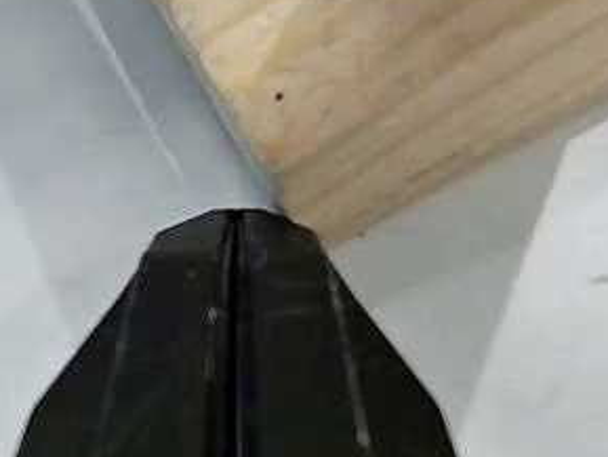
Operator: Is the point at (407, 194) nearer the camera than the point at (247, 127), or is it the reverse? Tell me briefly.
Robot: The point at (247, 127).
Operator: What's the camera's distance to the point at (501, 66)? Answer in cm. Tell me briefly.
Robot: 8.9cm or so.
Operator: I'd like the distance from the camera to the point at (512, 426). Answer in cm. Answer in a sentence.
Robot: It's roughly 9.4cm from the lens.
